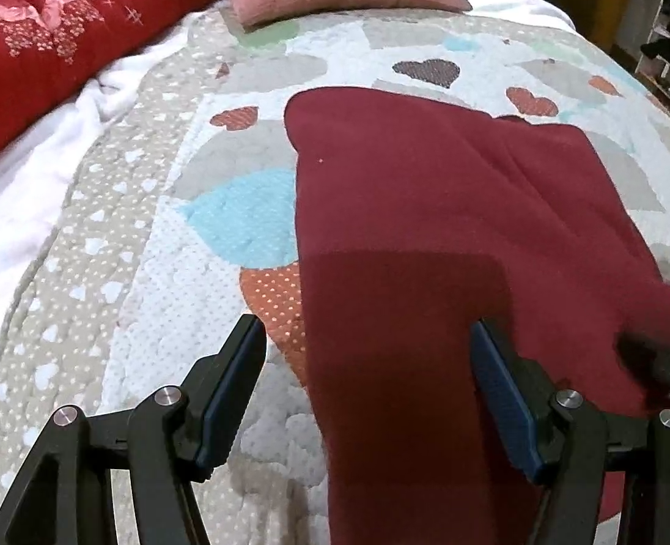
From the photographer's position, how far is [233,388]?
3.56 inches

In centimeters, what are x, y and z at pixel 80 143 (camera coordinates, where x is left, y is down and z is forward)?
(24.0, -11.1, 27.6)

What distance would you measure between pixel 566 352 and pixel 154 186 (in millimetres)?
272

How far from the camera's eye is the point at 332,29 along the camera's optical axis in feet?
1.340

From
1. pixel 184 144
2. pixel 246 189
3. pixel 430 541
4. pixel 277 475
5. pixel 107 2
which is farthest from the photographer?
pixel 107 2

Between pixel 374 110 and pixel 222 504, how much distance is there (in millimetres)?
207

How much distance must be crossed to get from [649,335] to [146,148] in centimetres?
35.6

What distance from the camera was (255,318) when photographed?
11.6 cm

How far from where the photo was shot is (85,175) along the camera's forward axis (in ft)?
0.818

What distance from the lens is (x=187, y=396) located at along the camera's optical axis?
0.081m

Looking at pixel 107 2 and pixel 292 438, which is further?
pixel 107 2

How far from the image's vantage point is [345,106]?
194mm

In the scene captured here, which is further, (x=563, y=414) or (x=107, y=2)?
(x=107, y=2)

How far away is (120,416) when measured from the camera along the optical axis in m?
0.076

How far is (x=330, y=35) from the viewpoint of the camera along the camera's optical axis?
402 millimetres

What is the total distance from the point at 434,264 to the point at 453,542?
0.100 metres

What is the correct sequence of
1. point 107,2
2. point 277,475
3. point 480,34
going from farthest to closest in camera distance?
point 480,34 > point 107,2 > point 277,475

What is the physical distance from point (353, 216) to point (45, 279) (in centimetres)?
20.8

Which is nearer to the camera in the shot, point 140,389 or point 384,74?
point 140,389

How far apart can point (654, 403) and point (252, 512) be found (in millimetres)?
172

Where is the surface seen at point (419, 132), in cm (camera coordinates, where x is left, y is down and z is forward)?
(-4.2, -6.9, 17.4)

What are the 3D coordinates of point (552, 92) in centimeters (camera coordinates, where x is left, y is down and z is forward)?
(-24.7, -20.2, 34.1)

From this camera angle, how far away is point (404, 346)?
0.122 metres
